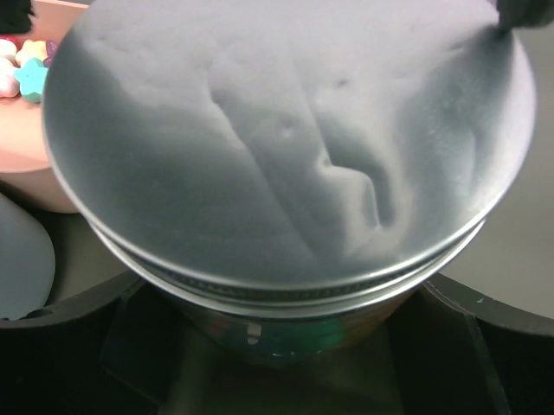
Prompt: depth of the spot at 146,55
Response: 2.8 inches

Prompt: What depth would a depth sensor at the camera report for the spot at 512,226?
Response: 5.6 inches

Prompt: Please compare the spot at 448,69 and the spot at 252,379 and say which is nearer to the camera.
Response: The spot at 448,69

Prompt: What is the true 3D distance from the spot at 252,379 to the spot at 512,226?
Response: 4.8 inches

Prompt: Can you tell me which is farther away, the spot at 489,399 or the spot at 43,222?
Response: The spot at 43,222

Prompt: depth of the spot at 468,363
Response: 2.8 inches

